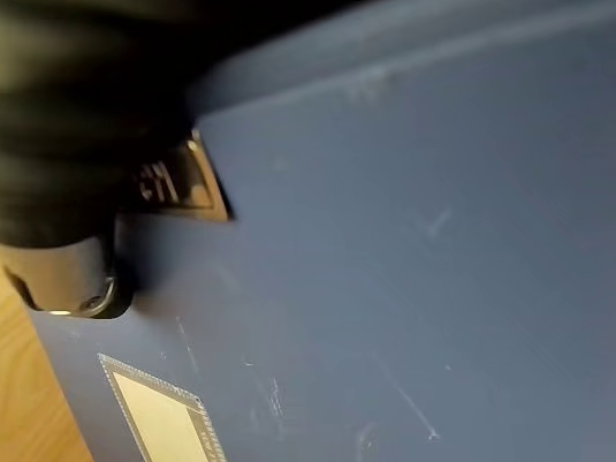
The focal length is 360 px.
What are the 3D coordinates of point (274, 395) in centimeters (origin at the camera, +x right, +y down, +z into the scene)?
(-0.9, 4.4, 9.4)

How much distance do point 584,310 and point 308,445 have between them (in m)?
0.07

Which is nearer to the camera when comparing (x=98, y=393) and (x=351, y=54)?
(x=351, y=54)

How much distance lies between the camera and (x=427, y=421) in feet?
0.26

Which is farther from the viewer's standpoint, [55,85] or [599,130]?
[55,85]

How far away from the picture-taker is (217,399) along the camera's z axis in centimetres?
11.2

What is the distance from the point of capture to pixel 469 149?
6.7 centimetres

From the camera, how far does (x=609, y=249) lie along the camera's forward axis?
0.07m

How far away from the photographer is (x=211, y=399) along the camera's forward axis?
11.3 centimetres

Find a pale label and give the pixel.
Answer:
(166, 430)

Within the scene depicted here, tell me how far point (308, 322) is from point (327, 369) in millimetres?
12

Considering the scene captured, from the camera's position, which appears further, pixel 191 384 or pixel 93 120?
pixel 191 384

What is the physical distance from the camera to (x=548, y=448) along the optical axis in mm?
73

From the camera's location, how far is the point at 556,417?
0.232ft

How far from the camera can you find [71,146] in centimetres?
8.9

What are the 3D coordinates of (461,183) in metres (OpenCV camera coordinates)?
(0.028, -0.009, 0.070)

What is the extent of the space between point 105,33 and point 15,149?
0.04 m

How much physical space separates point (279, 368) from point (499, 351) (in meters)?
0.05
